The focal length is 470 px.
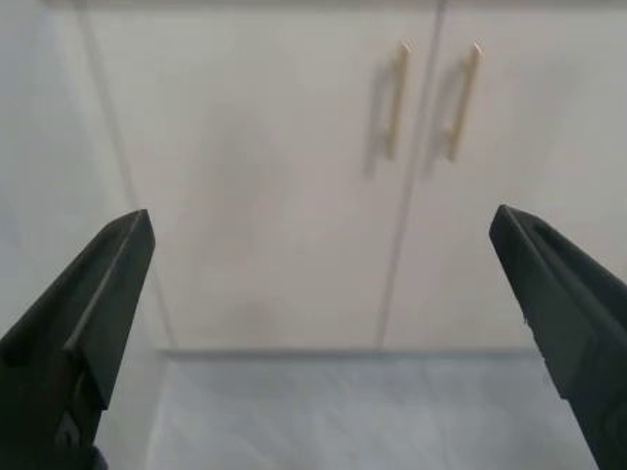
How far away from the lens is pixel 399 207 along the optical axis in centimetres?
71.5

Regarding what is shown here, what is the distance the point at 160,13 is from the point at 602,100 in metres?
0.56

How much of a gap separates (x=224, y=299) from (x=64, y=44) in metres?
0.47

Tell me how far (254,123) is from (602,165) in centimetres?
50.1

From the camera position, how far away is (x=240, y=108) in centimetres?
60.5

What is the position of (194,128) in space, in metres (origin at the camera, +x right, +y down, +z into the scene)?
(-0.160, -0.142, 0.620)

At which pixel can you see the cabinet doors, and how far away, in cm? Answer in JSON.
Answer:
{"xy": [262, 195], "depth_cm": 69.2}

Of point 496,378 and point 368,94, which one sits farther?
point 496,378

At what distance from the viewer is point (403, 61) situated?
1.862 feet

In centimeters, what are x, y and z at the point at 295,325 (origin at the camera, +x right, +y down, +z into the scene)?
(-3.5, 17.4, 88.6)

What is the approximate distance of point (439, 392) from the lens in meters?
1.02

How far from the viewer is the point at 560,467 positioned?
903 millimetres

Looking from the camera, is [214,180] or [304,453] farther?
[304,453]

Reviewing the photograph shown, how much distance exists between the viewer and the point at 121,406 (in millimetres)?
767

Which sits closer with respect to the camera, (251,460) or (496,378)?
(251,460)

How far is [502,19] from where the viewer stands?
0.55 metres

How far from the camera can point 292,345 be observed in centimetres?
92.3

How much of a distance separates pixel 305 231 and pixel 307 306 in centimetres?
18.0
